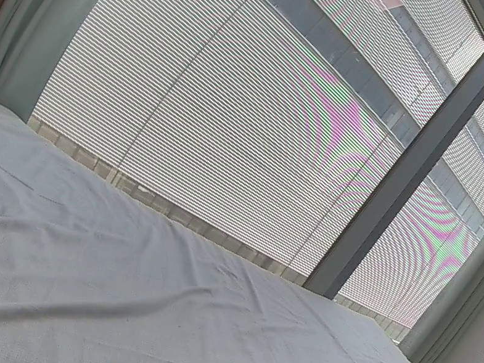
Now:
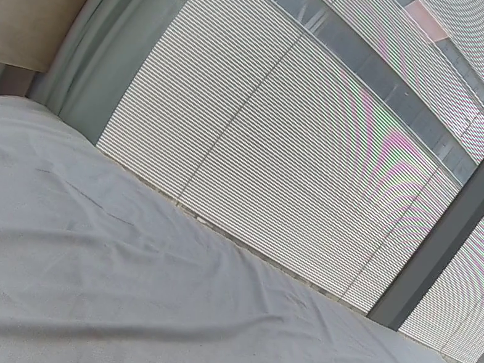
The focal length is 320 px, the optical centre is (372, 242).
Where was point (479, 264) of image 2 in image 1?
[421, 230]
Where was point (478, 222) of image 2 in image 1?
[417, 188]
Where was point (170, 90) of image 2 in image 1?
[107, 56]
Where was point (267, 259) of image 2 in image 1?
[206, 226]
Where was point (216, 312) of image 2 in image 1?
[145, 285]
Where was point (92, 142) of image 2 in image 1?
[24, 118]
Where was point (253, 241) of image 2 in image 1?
[191, 209]
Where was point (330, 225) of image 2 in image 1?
[269, 192]
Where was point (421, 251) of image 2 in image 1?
[361, 219]
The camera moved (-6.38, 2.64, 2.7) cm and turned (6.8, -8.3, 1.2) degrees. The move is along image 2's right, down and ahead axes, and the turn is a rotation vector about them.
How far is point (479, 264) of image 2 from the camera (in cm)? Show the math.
Match in image 1: (421, 230)
Lens distortion: small
Corrected for the turn = (421, 230) rotated by (-6.8, 8.3, -1.2) degrees = (470, 267)
Disparity in x = 470 − 479 = -9 px, too small to triangulate
Depth by eye ≈ 159.6 cm
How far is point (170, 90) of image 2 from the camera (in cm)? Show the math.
Match in image 1: (107, 56)
Lens distortion: too large to triangulate
Depth by eye ≈ 88.0 cm
